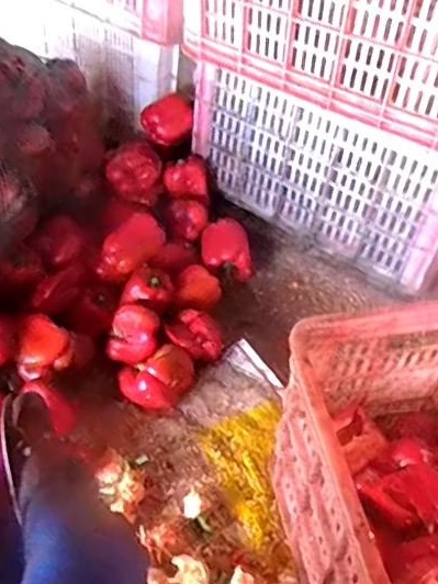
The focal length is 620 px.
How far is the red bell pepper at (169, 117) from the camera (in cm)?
113.4
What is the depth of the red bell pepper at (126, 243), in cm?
98.6
